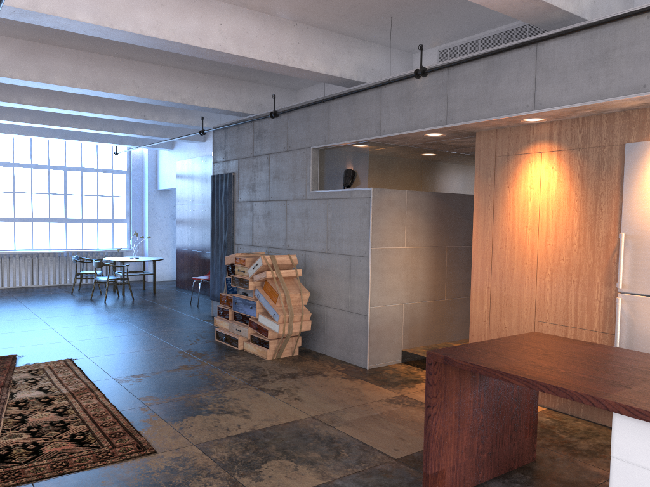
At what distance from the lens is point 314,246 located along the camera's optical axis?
24.5 feet

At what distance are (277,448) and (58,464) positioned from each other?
1.53 m

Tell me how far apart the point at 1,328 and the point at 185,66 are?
4880mm

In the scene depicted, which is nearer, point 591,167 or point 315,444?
point 315,444

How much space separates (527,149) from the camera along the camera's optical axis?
214 inches

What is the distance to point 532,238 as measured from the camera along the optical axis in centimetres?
542

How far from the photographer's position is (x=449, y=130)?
5883 mm

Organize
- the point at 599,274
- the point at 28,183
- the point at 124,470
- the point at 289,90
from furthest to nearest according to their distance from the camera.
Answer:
the point at 28,183, the point at 289,90, the point at 599,274, the point at 124,470

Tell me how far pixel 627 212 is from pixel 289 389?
11.8 ft

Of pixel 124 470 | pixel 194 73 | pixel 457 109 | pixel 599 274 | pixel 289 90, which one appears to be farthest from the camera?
pixel 289 90

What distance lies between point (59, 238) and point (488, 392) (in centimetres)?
1349

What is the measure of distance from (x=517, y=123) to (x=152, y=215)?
1202 cm

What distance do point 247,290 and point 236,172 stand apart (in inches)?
100

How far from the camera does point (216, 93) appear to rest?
876 centimetres

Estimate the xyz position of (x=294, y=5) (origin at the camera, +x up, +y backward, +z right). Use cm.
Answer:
(259, -581, -56)

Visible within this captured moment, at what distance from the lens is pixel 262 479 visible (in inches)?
149

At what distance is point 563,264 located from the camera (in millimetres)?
5158

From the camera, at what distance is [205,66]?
8.21m

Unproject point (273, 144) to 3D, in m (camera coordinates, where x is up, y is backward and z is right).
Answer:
(1.63, -8.25, -1.10)

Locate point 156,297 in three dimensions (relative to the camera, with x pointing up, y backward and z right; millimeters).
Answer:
(-914, -12239, -4190)

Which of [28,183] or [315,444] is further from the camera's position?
[28,183]

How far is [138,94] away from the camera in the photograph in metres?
8.04
